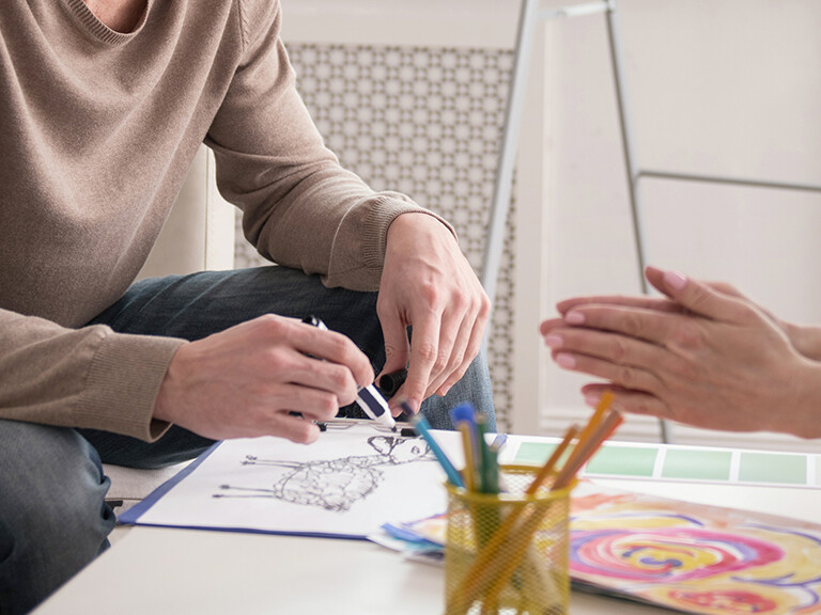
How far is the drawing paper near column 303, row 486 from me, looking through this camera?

106.7 centimetres

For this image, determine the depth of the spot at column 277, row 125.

139.4 centimetres

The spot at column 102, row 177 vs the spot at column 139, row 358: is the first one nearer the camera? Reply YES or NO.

NO

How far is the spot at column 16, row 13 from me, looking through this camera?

110.8 centimetres

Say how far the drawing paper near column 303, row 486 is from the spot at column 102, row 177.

31.1 centimetres

